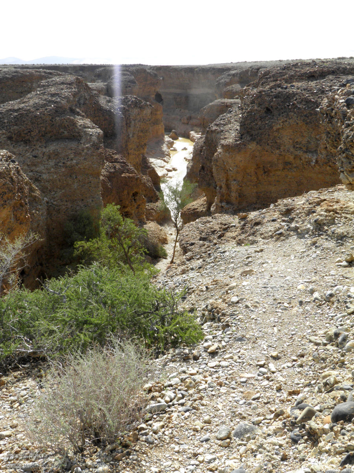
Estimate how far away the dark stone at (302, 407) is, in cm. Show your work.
Edge pixels: (290, 409), (311, 405)
True span: about 18.2 cm
Apparent span = sqrt((311 - 290)^2 + (409 - 405)^2) = 21 px
Focal length: about 390 px
Distance from the camera = focal length * true span / apparent span = 390 * 18.2 / 21 = 338.0 cm
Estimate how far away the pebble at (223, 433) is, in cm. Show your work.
Edge pixels: (216, 433), (231, 433)
True span: about 12.5 cm
Apparent span = 231 - 216 = 15 px
Distance from the camera = focal length * true span / apparent span = 390 * 12.5 / 15 = 325.0 cm
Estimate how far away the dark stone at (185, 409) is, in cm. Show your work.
Edge pixels: (178, 410), (192, 408)
True span: about 13.4 cm
Apparent span = sqrt((192 - 178)^2 + (410 - 408)^2) = 14 px
Distance from the camera = focal length * true span / apparent span = 390 * 13.4 / 14 = 373.3 cm
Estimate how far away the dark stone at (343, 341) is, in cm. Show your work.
Edge pixels: (344, 333), (339, 348)
True span: about 16.2 cm
Apparent span = sqrt((344 - 339)^2 + (348 - 333)^2) = 16 px
Distance from the camera = focal length * true span / apparent span = 390 * 16.2 / 16 = 394.9 cm
